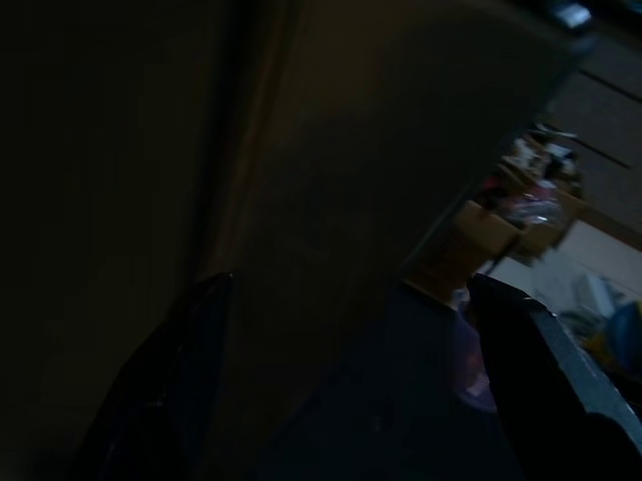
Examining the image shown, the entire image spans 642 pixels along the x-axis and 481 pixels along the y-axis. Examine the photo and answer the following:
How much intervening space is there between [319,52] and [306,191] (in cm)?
3.0

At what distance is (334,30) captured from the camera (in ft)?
0.23

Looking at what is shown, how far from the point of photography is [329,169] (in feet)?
0.29

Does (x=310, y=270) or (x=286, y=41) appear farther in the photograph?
(x=310, y=270)

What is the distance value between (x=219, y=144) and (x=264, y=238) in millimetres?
27

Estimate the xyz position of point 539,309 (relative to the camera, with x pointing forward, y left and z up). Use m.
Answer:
(0.083, -0.044, -0.014)

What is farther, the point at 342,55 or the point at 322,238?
the point at 322,238

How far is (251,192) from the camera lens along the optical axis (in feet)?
0.31

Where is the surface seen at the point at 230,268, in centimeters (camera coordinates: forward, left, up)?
(11.1, 2.6, -0.8)

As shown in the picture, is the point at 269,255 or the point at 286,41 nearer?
the point at 286,41

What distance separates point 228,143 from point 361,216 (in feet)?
0.11

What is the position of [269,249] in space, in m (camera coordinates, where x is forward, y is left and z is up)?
(0.106, 0.014, -0.003)

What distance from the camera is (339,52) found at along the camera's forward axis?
2.84 inches

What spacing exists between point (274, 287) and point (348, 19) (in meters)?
0.07

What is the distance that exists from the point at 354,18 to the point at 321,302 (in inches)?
2.88

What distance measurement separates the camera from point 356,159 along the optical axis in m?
0.09

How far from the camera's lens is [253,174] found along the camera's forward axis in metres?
0.09

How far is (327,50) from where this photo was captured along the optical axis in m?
0.07

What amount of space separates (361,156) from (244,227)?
3.5cm

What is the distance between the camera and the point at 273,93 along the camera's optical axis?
7.9 centimetres

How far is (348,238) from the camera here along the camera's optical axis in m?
0.10
